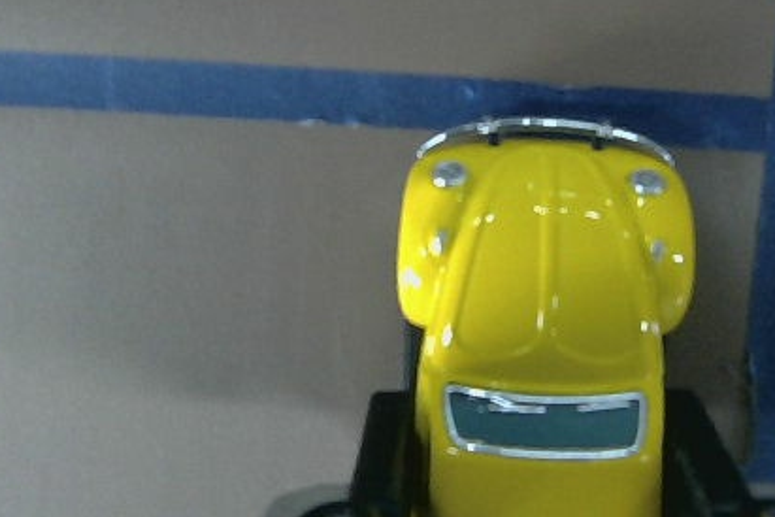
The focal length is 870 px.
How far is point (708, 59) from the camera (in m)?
0.15
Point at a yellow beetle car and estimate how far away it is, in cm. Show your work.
Position in the image: (544, 268)
Opposite edges: (421, 348), (660, 348)
Size in the image = 660 − 421 = 239 px
Physical size ≈ 3.5 cm
Distance from the camera = focal length × physical size / size in the image = 870 × 3.5 / 239 = 12.7 cm
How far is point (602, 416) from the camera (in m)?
0.12
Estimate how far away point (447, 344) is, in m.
0.13
